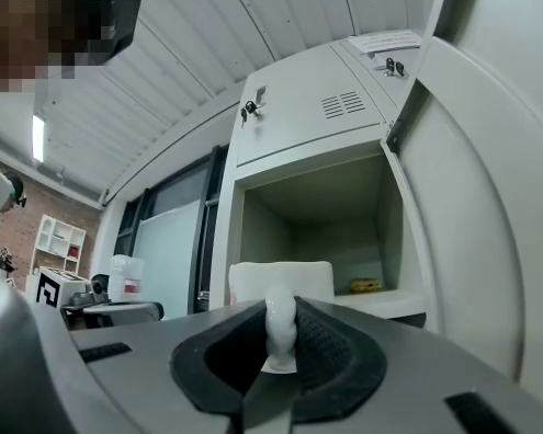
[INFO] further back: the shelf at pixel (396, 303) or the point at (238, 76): The point at (238, 76).
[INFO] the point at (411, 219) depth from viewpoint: 14.3 cm.
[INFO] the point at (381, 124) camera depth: 19.2 cm.
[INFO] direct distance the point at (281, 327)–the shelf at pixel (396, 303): 16.6 cm.
